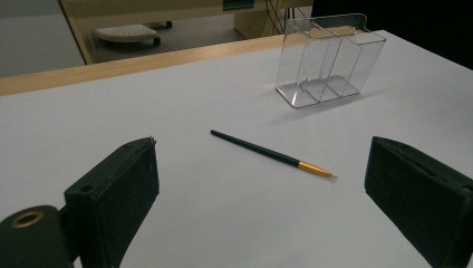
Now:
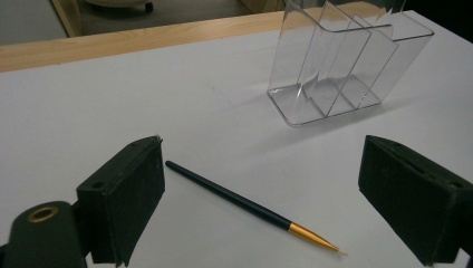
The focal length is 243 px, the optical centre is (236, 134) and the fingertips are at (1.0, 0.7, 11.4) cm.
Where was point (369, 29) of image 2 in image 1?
[341, 37]
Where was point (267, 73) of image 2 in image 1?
[273, 76]
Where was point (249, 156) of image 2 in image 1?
[266, 127]
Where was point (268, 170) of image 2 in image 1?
[280, 134]
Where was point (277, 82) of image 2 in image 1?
[281, 81]
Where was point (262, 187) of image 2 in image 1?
[277, 144]
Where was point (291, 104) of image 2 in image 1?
[293, 93]
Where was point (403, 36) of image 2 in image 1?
[364, 41]
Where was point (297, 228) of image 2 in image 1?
[304, 164]
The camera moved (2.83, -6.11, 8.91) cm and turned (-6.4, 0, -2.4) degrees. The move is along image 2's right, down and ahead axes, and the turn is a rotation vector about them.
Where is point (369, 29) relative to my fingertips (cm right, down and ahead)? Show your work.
In image 1: (341, 37)
Lens distortion: small
Corrected for the turn = (341, 37) rotated by (6.4, 0, 2.4) degrees = (351, 9)
Parallax in y = 9 − 29 = -20 px
Pixels from centre = 9 − 134 = -125 px
Depth = (focal length × move down − pixels from centre × move ahead) ÷ parallax = (243 × (-6.11) − (-125) × 8.91) ÷ (-20) = (-1484.73 − (-1113.75)) ÷ (-20) = -370.98 ÷ (-20) = 18.5 cm
Right of the camera = (x − centre x) × depth ÷ focal length = (369 − 236) × 18.5 ÷ 243 = 10.1 cm
Down from the camera = (y − centre y) × depth ÷ focal length = (29 − 134) × 18.5 ÷ 243 = -8.0 cm
From the fingertips = (right, down, depth) − fingertips = (10.1, -8.0, 18.5) − (1.0, 0.7, 11.4) = (9.1, -8.7, 7.1) cm
Between the fingers? no
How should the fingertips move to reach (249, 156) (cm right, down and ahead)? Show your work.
In image 1: (266, 127)
Lens distortion: small
Corrected for the turn = (266, 127) rotated by (6.4, 0, 2.4) degrees = (267, 101)
Parallax in y = 101 − 156 = -55 px
Pixels from centre = 101 − 134 = -33 px
Depth = (focal length × move down − pixels from centre × move ahead) ÷ parallax = (243 × (-6.11) − (-33) × 8.91) ÷ (-55) = (-1484.73 − (-294.03)) ÷ (-55) = -1190.7 ÷ (-55) = 21.6 cm
Right of the camera = (x − centre x) × depth ÷ focal length = (249 − 236) × 21.6 ÷ 243 = 1.2 cm
Down from the camera = (y − centre y) × depth ÷ focal length = (156 − 134) × 21.6 ÷ 243 = 2.0 cm
From the fingertips = (right, down, depth) − fingertips = (1.2, 2.0, 21.6) − (1.0, 0.7, 11.4) = (0.2, 1.3, 10.2) cm
Between the fingers? no
